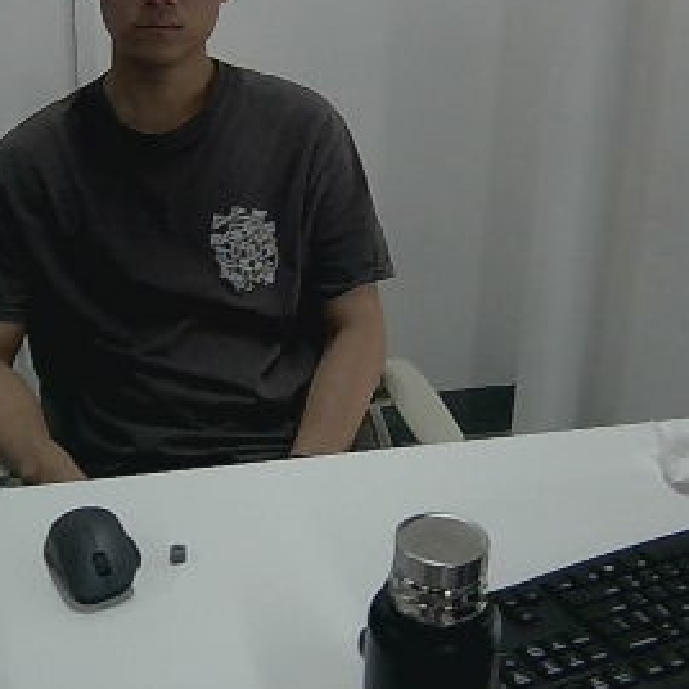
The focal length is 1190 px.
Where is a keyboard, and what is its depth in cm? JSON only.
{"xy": [636, 631], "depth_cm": 85.0}
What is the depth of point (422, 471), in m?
1.090
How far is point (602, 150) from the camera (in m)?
2.043
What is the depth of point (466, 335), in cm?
253.3
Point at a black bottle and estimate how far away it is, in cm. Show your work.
Location: (430, 620)
Edges: (363, 642), (497, 642)
Size in the image = 497 - 363 = 134 px
Actual size ≈ 6.8 cm
Distance from the camera = focal length * actual size / size in the image = 1190 * 6.8 / 134 = 60.4 cm
